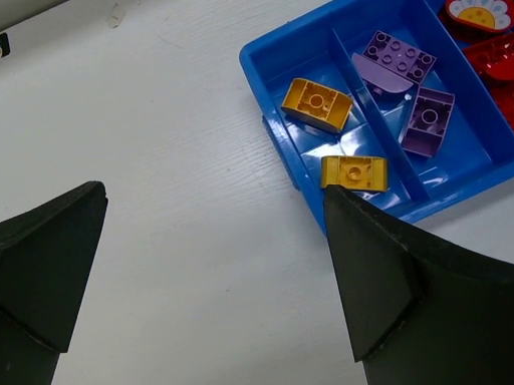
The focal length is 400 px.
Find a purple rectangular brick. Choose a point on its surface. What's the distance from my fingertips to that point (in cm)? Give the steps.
Where the fingertips would meet: pixel (212, 192), depth ≈ 14.9 cm
Purple rectangular brick: pixel (398, 56), depth ≈ 38.7 cm
Ahead = object depth - fingertip depth = 38.7 - 14.9 = 23.8 cm
Right of the fingertips ≈ 17.5 cm
Down from the fingertips ≈ -10.7 cm
Distance = √(ahead² + right² + down²) = √(23.8² + 17.5² + (-10.7)²) = 31.4 cm
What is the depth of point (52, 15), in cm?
52.0
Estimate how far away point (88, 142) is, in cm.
47.2
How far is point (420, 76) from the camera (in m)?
0.375
